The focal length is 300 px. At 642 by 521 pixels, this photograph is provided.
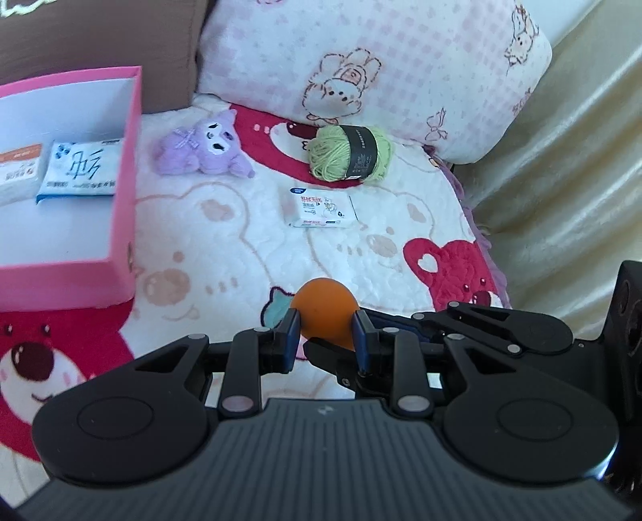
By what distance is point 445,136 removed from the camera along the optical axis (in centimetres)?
52.0

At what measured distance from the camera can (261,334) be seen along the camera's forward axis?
104 mm

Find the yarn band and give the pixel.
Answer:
(360, 154)

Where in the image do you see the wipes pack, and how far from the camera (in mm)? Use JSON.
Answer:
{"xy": [321, 207], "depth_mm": 348}

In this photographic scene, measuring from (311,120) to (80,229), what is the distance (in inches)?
13.64

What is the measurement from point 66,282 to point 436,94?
21.73 inches

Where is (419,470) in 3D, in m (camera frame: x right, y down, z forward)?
(0.017, 0.041, 0.041)

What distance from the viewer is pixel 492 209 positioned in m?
0.781

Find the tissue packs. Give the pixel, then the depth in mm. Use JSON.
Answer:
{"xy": [78, 173], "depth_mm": 229}

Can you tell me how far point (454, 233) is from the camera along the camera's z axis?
0.459 m

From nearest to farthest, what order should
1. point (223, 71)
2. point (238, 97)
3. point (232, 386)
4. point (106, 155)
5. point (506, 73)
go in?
point (232, 386) < point (106, 155) < point (223, 71) < point (238, 97) < point (506, 73)

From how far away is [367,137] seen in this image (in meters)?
0.369

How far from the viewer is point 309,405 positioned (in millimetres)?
58

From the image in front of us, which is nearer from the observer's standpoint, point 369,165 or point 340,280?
point 340,280

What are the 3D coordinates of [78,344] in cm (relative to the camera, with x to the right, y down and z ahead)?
(-21.9, 8.9, 19.0)

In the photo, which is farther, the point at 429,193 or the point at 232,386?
the point at 429,193

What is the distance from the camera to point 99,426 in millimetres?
42

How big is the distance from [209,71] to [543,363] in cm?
44.7

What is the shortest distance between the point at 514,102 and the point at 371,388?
2.111 feet

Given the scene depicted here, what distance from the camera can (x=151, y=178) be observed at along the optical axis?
0.288m
